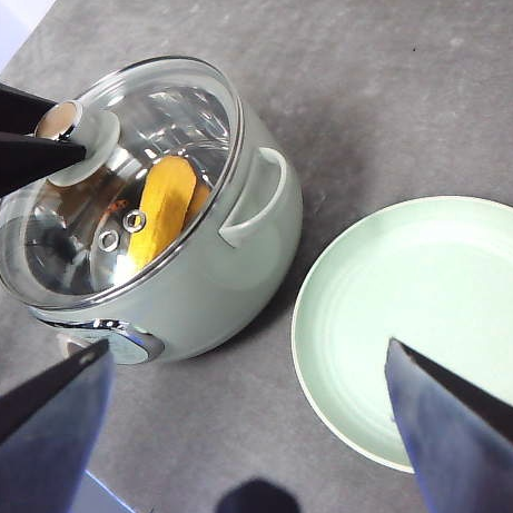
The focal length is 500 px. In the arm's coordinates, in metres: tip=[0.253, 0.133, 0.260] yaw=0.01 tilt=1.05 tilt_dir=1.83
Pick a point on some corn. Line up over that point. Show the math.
Corn: at (165, 206)
Where the gripper would land: (405, 510)
Error right in the picture: about -0.148 m
Error up in the picture: about 0.230 m
Picture right, in the arm's axes = (cos(yaw), sin(yaw)) = (cos(0.01), sin(0.01)) = (1.000, 0.010)
Picture up, in the arm's axes = (-sin(yaw), cos(yaw)) = (-0.010, 1.000)
Move = error right * picture right + error up * picture up = -0.148 * (1.000, 0.010) + 0.230 * (-0.010, 1.000) = (-0.150, 0.229) m
Goal = tip + move = (0.253, 0.133) + (-0.150, 0.229) = (0.103, 0.362) m
Distance to move = sqrt((-0.150)^2 + 0.229^2) = 0.274 m
Lined up already (within 0.02 m)? 0.274 >= 0.02, so no
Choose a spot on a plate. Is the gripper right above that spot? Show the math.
Plate: at (442, 324)
Where the gripper would land: (405, 510)
Error right in the picture: about 0.049 m
Error up in the picture: about 0.116 m
Picture right, in the arm's axes = (cos(yaw), sin(yaw)) = (cos(0.01), sin(0.01)) = (1.000, 0.010)
Picture up, in the arm's axes = (-sin(yaw), cos(yaw)) = (-0.010, 1.000)
Move = error right * picture right + error up * picture up = 0.049 * (1.000, 0.010) + 0.116 * (-0.010, 1.000) = (0.048, 0.116) m
Goal = tip + move = (0.253, 0.133) + (0.048, 0.116) = (0.301, 0.249) m
Distance to move = sqrt(0.048^2 + 0.116^2) = 0.126 m
Lined up (within 0.02 m)? 0.126 >= 0.02, so no
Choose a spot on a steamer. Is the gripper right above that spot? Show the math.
Steamer: at (220, 290)
Where the gripper would land: (405, 510)
Error right in the picture: about -0.097 m
Error up in the picture: about 0.139 m
Picture right, in the arm's axes = (cos(yaw), sin(yaw)) = (cos(0.01), sin(0.01)) = (1.000, 0.010)
Picture up, in the arm's axes = (-sin(yaw), cos(yaw)) = (-0.010, 1.000)
Move = error right * picture right + error up * picture up = -0.097 * (1.000, 0.010) + 0.139 * (-0.010, 1.000) = (-0.098, 0.138) m
Goal = tip + move = (0.253, 0.133) + (-0.098, 0.138) = (0.155, 0.271) m
Distance to move = sqrt((-0.098)^2 + 0.138^2) = 0.169 m
Lined up (within 0.02 m)? 0.169 >= 0.02, so no
